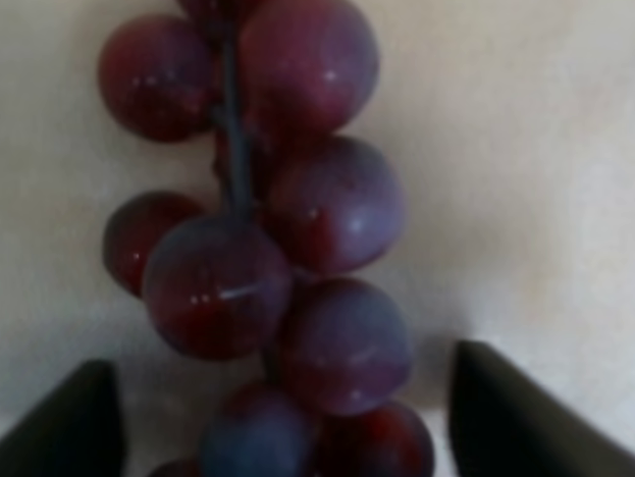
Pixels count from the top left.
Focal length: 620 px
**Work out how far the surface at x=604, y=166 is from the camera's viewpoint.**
0.116 m

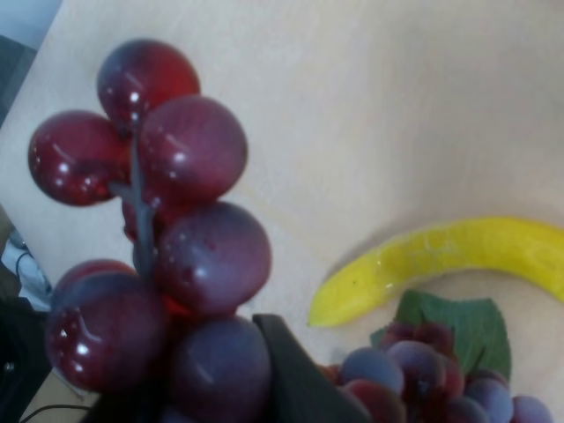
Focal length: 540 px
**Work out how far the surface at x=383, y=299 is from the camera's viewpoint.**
0.333 m

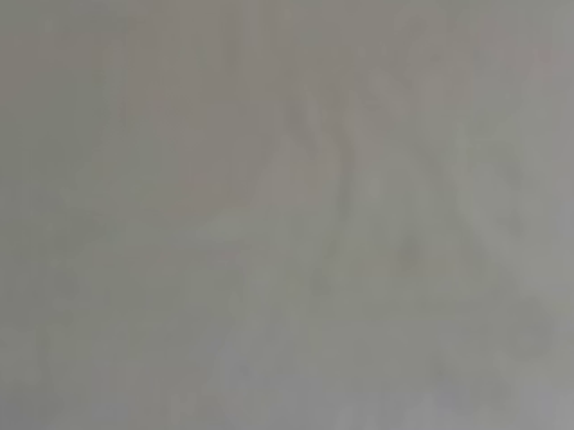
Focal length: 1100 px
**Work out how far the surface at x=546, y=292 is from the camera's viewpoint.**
0.417 m

